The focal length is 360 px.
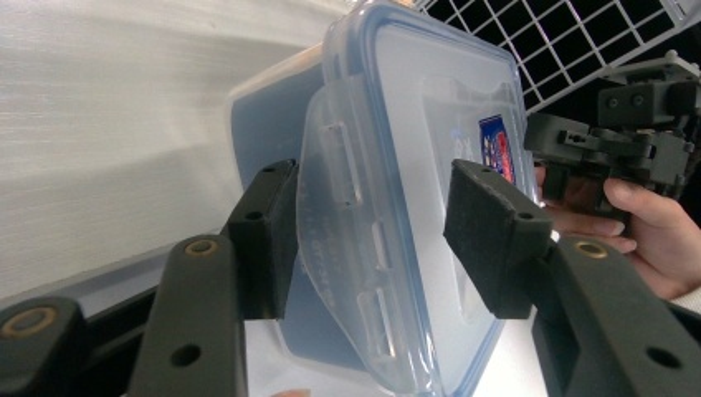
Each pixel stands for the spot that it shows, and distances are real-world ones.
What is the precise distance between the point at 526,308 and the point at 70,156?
13.8cm

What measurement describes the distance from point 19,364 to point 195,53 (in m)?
0.16

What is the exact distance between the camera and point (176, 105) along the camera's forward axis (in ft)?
0.50

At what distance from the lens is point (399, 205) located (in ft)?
0.32

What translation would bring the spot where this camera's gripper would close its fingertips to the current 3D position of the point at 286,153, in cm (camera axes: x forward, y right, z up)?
(1.7, -2.7, 1.1)

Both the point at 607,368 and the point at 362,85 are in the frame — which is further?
the point at 362,85

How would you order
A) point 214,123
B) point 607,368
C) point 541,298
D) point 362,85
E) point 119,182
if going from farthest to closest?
point 214,123, point 119,182, point 362,85, point 541,298, point 607,368

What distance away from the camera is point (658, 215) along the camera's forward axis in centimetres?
24.5

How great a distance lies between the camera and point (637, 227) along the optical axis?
0.26 m

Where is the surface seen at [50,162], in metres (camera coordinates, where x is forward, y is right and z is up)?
(0.108, -0.091, 0.011)

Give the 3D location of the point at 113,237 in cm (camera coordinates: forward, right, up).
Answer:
(11.4, -7.6, -1.2)

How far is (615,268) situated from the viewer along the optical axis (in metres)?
0.06

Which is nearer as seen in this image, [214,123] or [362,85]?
[362,85]

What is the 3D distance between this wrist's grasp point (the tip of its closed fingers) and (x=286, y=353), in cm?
7.8

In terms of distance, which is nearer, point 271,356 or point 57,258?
point 57,258

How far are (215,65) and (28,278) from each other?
12.2 centimetres

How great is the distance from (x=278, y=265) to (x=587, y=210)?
269 millimetres

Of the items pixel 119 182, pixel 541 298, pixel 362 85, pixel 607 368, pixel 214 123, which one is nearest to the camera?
pixel 607 368

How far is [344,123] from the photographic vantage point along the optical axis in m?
0.10

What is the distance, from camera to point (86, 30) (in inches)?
5.34

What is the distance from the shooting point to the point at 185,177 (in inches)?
5.52

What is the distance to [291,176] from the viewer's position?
0.10 meters

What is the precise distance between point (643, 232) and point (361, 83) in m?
0.28

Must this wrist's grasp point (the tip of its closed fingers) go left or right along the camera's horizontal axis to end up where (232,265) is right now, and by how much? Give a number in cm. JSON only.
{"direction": "left", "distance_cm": 2.7}

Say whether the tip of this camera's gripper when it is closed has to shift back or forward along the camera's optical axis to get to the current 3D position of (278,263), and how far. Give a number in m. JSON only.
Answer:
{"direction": "back", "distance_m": 0.024}

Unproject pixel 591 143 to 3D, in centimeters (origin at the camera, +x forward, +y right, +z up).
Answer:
(21.9, 14.8, 3.4)

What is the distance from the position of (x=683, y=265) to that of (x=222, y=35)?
13.81 inches
